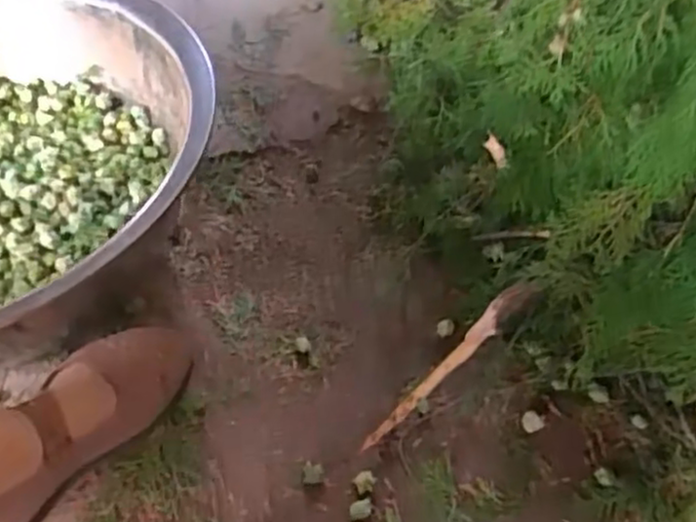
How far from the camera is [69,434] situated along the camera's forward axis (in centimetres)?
51.7

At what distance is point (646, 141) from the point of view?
546mm

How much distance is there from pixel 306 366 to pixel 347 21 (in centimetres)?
52.0

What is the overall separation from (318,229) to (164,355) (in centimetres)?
23.8

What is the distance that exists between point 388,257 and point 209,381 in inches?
8.54

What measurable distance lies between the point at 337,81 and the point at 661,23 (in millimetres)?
432

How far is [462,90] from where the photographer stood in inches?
31.55

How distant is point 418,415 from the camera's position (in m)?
0.591

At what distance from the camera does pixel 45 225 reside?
643mm

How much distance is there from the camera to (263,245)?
737 mm

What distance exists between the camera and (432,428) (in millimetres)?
586

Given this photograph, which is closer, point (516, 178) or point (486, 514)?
point (486, 514)

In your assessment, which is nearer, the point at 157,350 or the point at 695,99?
the point at 695,99

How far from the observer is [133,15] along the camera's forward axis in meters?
0.712

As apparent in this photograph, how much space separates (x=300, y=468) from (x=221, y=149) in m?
0.395

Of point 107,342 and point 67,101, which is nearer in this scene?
point 107,342

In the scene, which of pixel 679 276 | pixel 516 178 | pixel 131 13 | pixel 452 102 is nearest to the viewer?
pixel 679 276

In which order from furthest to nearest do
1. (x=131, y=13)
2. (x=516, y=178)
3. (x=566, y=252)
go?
(x=131, y=13) > (x=516, y=178) > (x=566, y=252)

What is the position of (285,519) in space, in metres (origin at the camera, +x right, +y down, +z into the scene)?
(-0.047, 0.193, 0.539)

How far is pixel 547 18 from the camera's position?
0.627 metres

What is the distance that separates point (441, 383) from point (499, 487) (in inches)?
3.75

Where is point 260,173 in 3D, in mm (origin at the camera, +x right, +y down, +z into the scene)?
(-96, -96, 797)

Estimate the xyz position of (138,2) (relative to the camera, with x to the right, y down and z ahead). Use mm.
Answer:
(-205, -254, 709)
